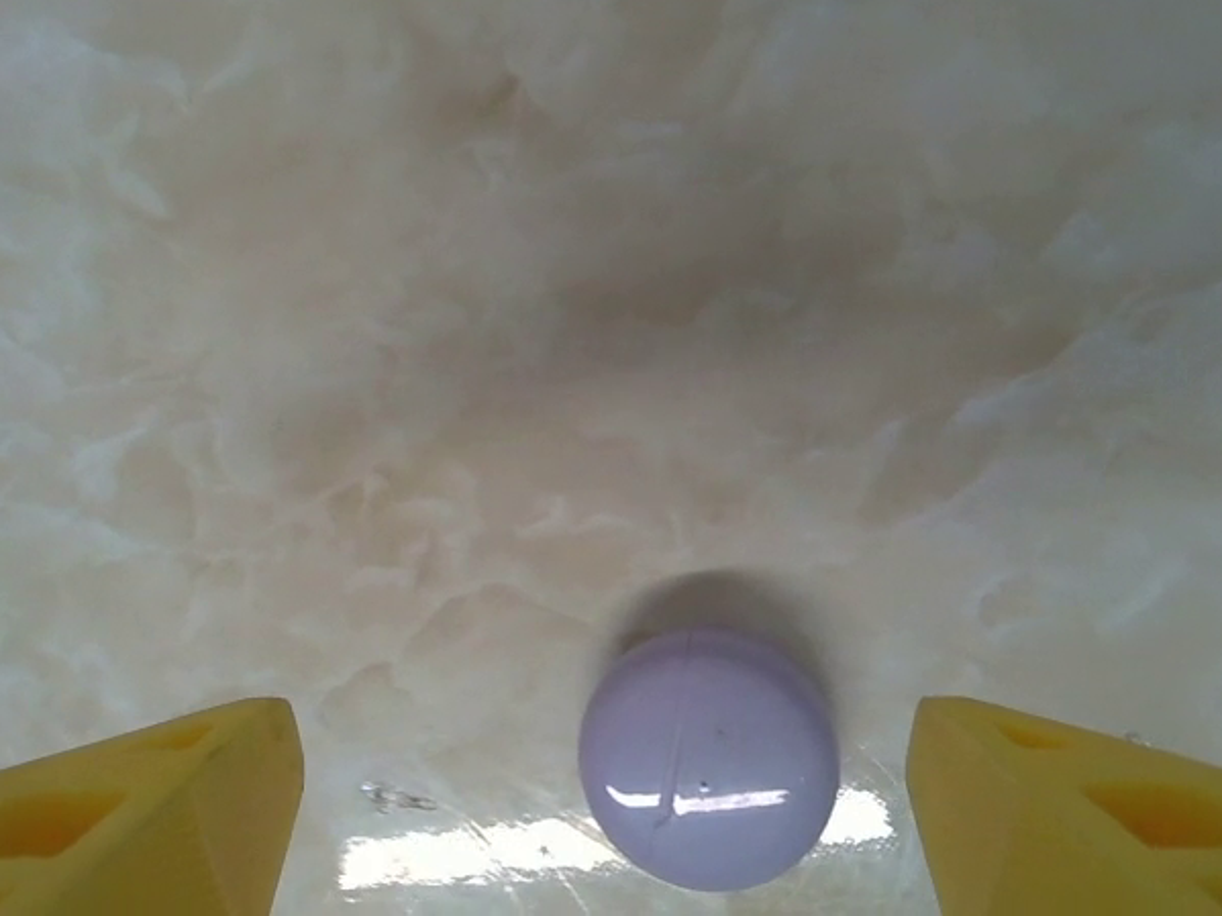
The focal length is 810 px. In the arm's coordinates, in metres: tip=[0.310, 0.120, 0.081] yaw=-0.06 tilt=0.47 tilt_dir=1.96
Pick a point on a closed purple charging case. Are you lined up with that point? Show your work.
Closed purple charging case: at (706, 757)
Going straight down, the gripper lands at: (677, 595)
Gap right in the picture ≈ 0.008 m
Gap up in the picture ≈ -0.024 m
Picture right, in the arm's axes = (cos(yaw), sin(yaw)) = (cos(-0.06), sin(-0.06)) = (0.998, -0.060)
Picture up, in the arm's axes = (-sin(yaw), cos(yaw)) = (0.060, 0.998)
Move = gap right · picture right + gap up · picture up = 0.008 · (0.998, -0.060) + (-0.024) · (0.060, 0.998) = (0.007, -0.024) m
Goal = tip + move = (0.310, 0.120) + (0.007, -0.024) = (0.317, 0.096) m
Length of the move = √(0.007² + (-0.024)²) = 0.025 m
Lined up (within 0.02 m)? 0.025 ≥ 0.02, so no
